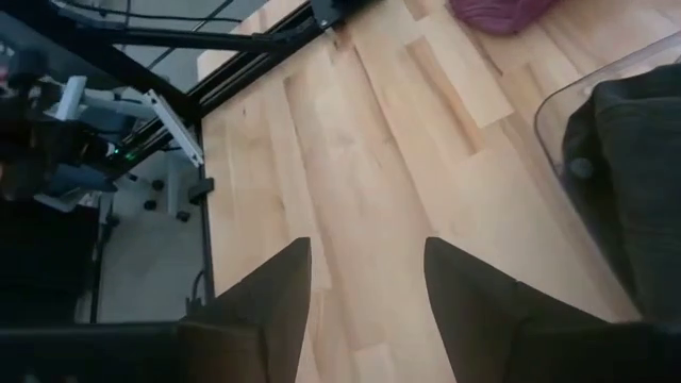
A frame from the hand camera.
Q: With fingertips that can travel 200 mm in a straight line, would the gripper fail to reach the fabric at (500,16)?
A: Yes
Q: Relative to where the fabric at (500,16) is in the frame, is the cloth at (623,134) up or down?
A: Down
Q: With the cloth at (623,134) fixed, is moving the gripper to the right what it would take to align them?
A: Yes
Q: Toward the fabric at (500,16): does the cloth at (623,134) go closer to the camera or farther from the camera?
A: Farther
